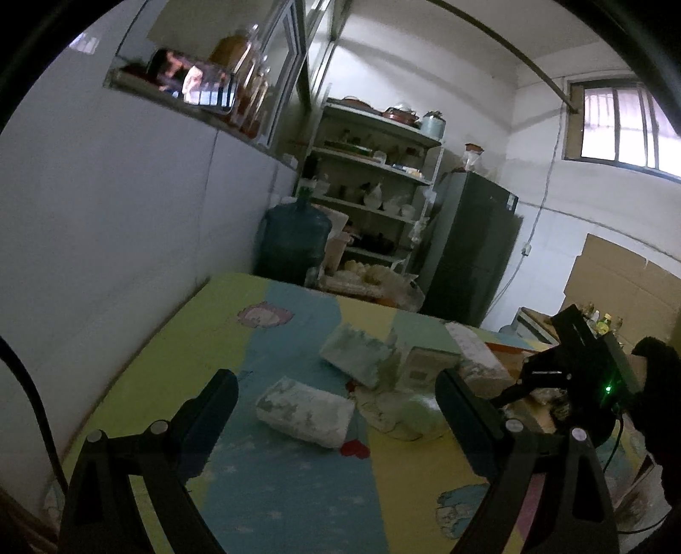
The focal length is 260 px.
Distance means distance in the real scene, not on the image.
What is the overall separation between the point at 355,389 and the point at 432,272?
1.888 metres

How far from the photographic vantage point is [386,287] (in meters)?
1.211

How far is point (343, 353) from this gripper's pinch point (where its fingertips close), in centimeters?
16.3

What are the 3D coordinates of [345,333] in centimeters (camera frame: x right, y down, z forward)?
(0.9, 4.3, 30.3)

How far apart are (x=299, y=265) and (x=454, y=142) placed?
211.8 centimetres

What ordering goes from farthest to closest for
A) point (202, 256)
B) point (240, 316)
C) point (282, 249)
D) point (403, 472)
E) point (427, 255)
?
1. point (427, 255)
2. point (282, 249)
3. point (202, 256)
4. point (240, 316)
5. point (403, 472)

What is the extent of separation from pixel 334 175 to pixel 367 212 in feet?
1.373

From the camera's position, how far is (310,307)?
429mm

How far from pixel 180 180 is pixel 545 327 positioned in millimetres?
1463

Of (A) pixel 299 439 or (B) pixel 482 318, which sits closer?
(A) pixel 299 439

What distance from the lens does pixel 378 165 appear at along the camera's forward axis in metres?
1.759

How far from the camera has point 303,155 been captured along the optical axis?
1.741 m

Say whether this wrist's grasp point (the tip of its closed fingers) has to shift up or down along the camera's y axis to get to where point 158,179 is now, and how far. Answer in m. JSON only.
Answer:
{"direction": "up", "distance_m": 0.163}

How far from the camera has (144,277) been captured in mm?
235

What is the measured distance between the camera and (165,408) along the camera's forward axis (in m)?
0.178

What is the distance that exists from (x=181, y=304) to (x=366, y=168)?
2.015 meters

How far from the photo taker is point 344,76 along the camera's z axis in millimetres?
1723

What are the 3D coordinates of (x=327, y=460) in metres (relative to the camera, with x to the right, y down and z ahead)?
(-0.008, 0.134, 0.185)

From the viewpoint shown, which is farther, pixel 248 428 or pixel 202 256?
pixel 202 256

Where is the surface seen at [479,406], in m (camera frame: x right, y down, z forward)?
(0.049, 0.038, 0.076)

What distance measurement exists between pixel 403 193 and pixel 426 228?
1.303ft

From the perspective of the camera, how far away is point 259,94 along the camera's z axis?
0.399m

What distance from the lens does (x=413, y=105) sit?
1863 mm

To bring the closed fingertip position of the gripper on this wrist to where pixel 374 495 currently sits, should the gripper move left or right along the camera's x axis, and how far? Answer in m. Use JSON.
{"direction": "right", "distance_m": 0.029}

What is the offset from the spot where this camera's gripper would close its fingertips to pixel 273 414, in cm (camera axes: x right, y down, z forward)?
(-5.1, 5.9, 6.0)

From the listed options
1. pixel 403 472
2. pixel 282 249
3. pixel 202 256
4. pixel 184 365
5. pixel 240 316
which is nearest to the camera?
pixel 403 472

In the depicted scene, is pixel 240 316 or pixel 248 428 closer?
pixel 248 428
